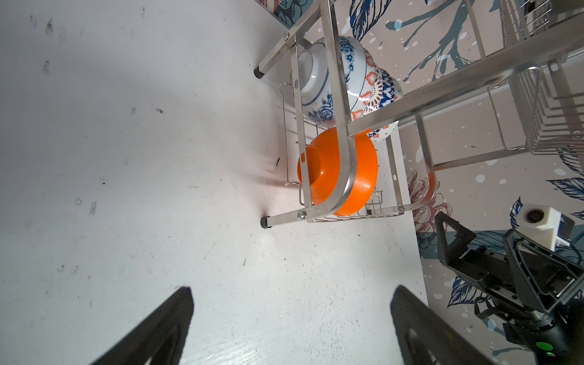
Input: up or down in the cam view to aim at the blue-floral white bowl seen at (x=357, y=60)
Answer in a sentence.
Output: For the fingers to point right at the blue-floral white bowl seen at (x=357, y=60), the wrist-cam view says move up.
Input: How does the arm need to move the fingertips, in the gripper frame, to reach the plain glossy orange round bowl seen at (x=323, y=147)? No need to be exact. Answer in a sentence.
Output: The gripper-frame move from the fingertips to the plain glossy orange round bowl seen at (x=323, y=147) is 41 millimeters to the right, 9 millimeters up and 170 millimeters forward.
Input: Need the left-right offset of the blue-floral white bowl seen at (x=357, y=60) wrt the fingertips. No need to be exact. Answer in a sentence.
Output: The horizontal offset in the image from the tool tip to the blue-floral white bowl seen at (x=357, y=60) is 86 millimeters to the right.
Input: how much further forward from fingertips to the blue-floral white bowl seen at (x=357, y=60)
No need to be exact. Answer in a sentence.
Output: Depth-wise, along the approach, the blue-floral white bowl seen at (x=357, y=60) lies in front of the fingers by 223 millimeters.
